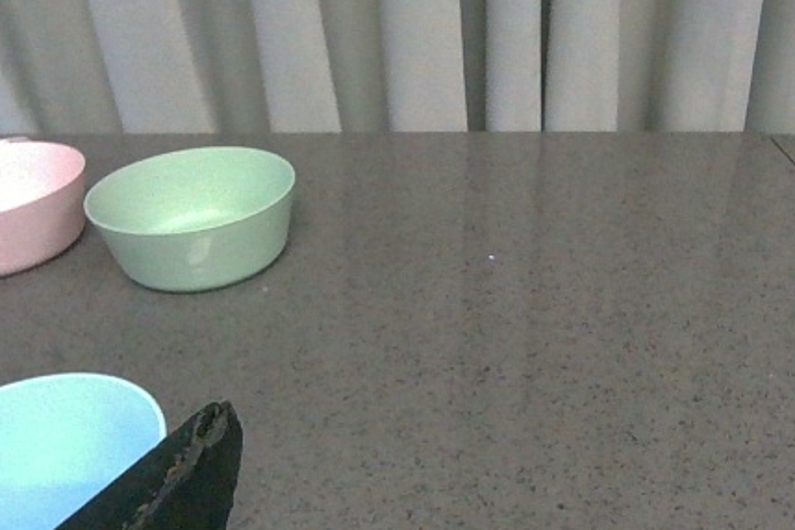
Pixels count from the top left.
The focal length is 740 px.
Question: How much farther forward along the gripper's pointing direction is the green bowl @ 173,215 than the fingertips?
A: 13.7 inches B: 60.1 inches C: 22.5 inches D: 36.7 inches
Answer: A

Question: Align with the green bowl @ 173,215: left or right?
A: right B: left
Answer: B

